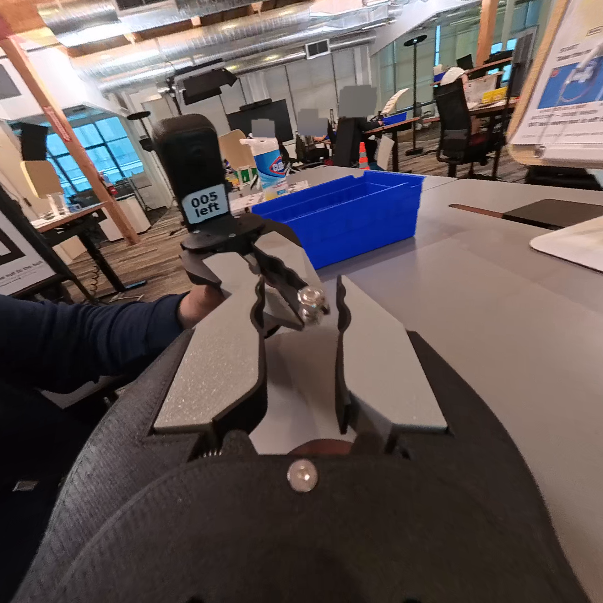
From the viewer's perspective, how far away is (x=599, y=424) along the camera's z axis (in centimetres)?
17.1

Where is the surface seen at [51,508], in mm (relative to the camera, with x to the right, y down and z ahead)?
(-230, 191, 233)

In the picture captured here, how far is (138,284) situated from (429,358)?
10.824 ft

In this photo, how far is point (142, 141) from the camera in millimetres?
4689

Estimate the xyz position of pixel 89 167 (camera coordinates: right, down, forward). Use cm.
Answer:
(-330.6, -208.8, 394.3)

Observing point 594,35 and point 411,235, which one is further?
point 411,235

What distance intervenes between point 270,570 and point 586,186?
2274mm

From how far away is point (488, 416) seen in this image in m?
0.065

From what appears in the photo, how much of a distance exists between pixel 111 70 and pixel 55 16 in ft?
5.656

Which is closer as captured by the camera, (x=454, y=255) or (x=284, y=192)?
(x=454, y=255)

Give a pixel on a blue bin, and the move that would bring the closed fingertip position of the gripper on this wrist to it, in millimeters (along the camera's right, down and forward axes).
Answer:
(359, 228), offset (98, -110, 277)

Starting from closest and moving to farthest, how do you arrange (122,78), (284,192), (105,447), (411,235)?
1. (105,447)
2. (411,235)
3. (284,192)
4. (122,78)

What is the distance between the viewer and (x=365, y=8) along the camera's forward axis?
4.977 m

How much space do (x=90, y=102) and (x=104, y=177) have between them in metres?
1.436

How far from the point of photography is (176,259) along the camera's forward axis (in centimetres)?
331.3

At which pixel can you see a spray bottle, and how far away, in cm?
[270,173], 77.0 cm

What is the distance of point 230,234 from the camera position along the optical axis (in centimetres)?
21.6

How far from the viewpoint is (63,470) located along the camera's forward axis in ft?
0.856

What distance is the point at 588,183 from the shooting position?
143.2cm
